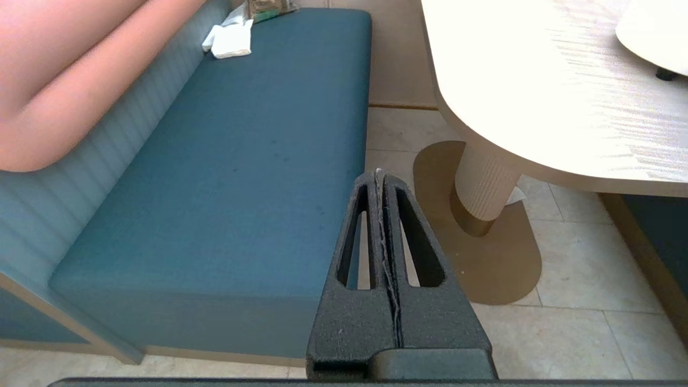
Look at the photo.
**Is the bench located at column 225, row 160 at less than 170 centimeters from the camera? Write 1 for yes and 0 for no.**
1

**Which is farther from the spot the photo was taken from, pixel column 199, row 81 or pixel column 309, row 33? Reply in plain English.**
Pixel column 309, row 33.

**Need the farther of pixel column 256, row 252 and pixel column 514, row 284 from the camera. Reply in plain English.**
Pixel column 514, row 284, by depth.

